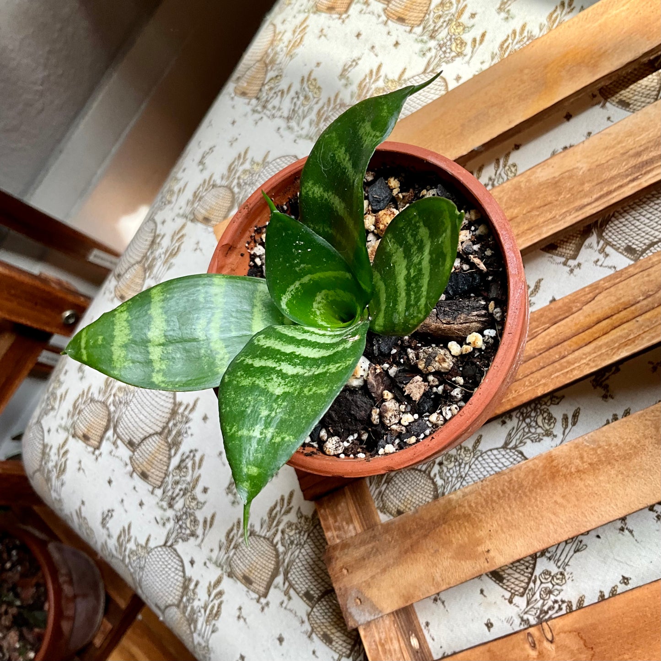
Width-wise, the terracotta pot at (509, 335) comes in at one hundred seventeen millimetres.
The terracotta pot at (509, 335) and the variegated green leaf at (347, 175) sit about eighty millimetres from each other.
